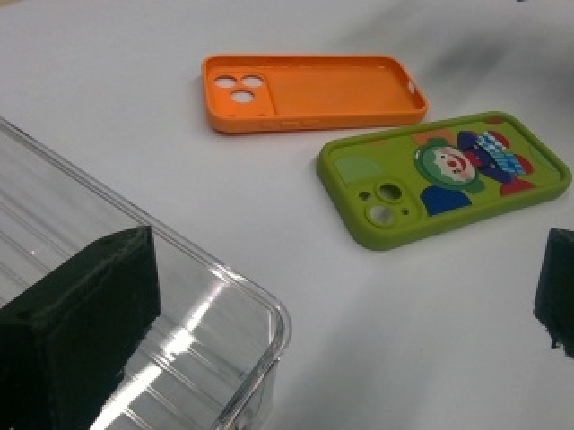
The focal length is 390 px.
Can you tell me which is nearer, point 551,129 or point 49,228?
point 49,228

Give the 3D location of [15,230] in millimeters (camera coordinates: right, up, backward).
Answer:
(-132, -7, -197)

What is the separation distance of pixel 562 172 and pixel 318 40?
217 millimetres

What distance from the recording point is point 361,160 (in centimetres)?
22.8

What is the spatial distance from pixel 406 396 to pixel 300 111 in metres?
0.187

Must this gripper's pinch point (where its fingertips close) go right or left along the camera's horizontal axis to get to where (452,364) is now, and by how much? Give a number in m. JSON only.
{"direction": "right", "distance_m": 0.056}

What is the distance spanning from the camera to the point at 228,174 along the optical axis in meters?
0.229

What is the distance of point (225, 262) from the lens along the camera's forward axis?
0.631 ft

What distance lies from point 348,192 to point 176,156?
0.343 feet

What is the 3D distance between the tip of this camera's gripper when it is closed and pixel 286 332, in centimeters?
7.6

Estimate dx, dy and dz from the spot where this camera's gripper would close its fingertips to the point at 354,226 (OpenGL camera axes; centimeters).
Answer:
(1.8, 0.1, -8.9)

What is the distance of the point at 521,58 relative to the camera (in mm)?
344

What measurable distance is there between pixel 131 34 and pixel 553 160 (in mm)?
324

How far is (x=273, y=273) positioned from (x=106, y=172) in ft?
0.372

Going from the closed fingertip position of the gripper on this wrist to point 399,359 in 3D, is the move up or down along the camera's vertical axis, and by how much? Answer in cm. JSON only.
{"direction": "down", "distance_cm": 5.6}

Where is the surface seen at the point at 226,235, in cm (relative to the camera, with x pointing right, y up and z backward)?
(-3.0, -1.1, -20.2)

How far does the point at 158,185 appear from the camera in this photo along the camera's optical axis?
0.724 feet

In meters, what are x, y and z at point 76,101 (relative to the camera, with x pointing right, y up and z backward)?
(-0.137, 0.074, -0.262)

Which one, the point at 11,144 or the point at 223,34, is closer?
the point at 11,144

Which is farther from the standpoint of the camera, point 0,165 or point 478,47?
point 478,47

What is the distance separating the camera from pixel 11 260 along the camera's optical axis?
187 millimetres

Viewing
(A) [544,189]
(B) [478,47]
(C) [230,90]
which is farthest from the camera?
(B) [478,47]

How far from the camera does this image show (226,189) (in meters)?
0.222

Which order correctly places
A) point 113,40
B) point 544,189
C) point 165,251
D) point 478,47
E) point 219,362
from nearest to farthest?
point 219,362
point 165,251
point 544,189
point 113,40
point 478,47

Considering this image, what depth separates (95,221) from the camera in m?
0.204

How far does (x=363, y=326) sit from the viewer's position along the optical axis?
0.175m

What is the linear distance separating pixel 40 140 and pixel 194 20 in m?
0.174
